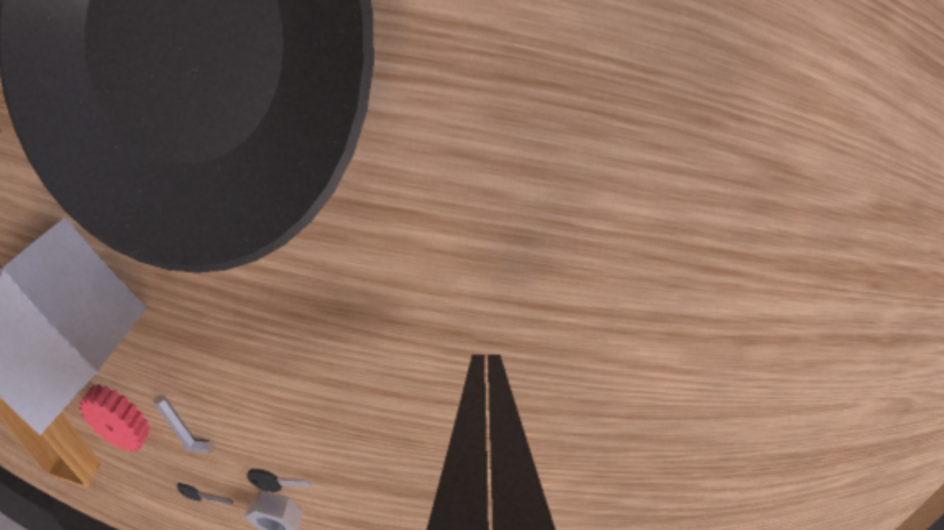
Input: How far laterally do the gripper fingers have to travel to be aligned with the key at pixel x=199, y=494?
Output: Left: 20.2 cm.
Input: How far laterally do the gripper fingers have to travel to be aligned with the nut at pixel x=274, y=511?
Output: Left: 13.2 cm.
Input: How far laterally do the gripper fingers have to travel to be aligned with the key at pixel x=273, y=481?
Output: Left: 12.8 cm.
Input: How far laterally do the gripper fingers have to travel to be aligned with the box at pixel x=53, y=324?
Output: Left: 17.8 cm.
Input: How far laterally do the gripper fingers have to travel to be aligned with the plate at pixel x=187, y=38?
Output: Left: 10.1 cm.
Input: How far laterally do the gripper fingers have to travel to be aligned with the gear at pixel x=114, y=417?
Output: Left: 22.0 cm.
